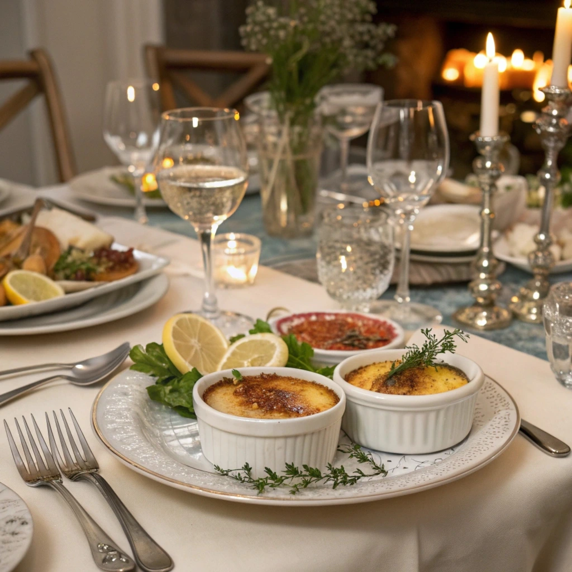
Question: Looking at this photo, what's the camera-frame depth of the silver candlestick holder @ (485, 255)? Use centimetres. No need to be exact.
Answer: 101

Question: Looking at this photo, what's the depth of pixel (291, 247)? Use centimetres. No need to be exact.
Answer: 125

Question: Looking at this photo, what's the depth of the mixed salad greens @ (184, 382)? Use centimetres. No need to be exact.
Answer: 78

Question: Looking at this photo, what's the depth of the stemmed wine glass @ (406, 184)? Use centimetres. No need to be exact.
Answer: 102

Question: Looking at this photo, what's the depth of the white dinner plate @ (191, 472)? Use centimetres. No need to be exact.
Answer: 70

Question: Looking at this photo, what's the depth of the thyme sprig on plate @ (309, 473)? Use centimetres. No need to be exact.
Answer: 70

